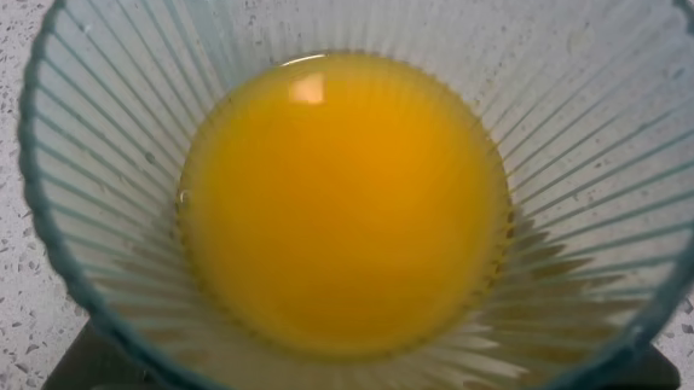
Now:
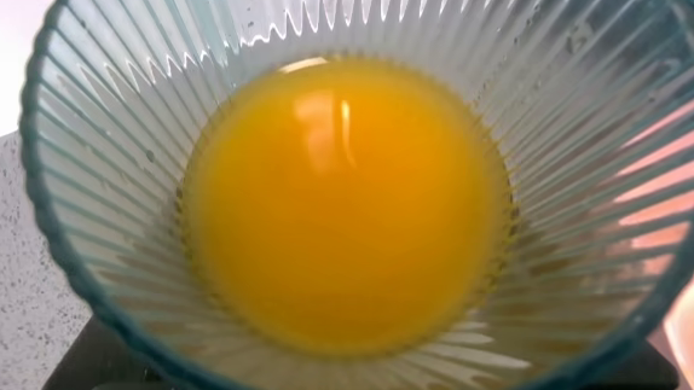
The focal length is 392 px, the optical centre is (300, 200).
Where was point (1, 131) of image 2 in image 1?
out of view
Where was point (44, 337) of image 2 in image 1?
out of view
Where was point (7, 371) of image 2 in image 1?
out of view
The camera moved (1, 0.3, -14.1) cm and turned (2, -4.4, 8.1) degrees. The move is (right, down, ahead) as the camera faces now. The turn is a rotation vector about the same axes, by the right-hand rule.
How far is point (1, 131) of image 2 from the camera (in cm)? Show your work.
In image 1: out of view, so can't triangulate
Depth by eye ≈ 37.7 cm
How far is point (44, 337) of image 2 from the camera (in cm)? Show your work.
In image 1: out of view, so can't triangulate
Depth by eye ≈ 29.4 cm
